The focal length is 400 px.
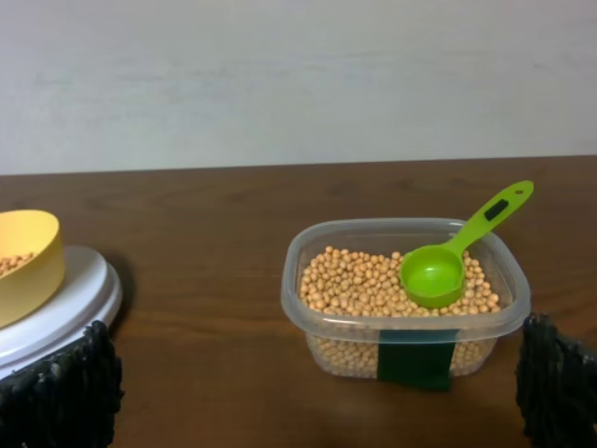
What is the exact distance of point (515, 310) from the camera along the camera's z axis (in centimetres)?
23.8

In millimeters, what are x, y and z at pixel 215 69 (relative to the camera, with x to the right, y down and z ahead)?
(-113, -213, 556)

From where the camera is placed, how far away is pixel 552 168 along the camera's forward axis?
1.744ft

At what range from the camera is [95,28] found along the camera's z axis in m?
0.540

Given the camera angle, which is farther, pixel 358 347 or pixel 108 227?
pixel 108 227

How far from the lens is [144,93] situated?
58.2 centimetres

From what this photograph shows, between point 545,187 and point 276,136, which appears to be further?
point 276,136

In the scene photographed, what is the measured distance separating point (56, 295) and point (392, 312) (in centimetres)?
26.6

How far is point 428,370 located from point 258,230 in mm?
256

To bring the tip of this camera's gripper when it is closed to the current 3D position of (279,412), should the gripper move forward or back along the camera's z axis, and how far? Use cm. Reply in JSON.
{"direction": "forward", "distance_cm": 17.3}

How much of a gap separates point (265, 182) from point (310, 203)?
0.314 feet

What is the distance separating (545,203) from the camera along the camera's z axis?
1.490ft

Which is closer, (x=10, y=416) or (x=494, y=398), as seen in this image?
(x=10, y=416)

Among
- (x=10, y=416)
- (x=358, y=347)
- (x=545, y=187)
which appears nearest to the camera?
(x=10, y=416)

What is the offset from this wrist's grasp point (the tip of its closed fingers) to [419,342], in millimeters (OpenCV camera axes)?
(69, 36, 141)

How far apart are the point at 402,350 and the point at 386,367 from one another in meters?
0.022

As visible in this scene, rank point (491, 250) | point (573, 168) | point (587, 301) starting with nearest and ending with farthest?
1. point (491, 250)
2. point (587, 301)
3. point (573, 168)

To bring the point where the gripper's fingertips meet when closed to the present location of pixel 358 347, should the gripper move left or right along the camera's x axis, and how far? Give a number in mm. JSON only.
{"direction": "right", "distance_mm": 36}

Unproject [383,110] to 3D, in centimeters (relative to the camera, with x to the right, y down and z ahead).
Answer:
(12.2, -16.3, 57.2)

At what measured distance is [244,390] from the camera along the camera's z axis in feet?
0.938

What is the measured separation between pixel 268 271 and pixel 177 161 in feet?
1.048

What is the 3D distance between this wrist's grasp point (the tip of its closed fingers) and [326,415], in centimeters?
19.1

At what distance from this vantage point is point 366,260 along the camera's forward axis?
31.7 cm

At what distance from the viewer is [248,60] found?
0.548 metres

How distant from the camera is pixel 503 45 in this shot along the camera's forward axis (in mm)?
519

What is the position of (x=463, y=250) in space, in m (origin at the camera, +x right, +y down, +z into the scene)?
(0.119, 0.019, 0.287)

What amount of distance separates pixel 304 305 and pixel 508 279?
0.140 meters
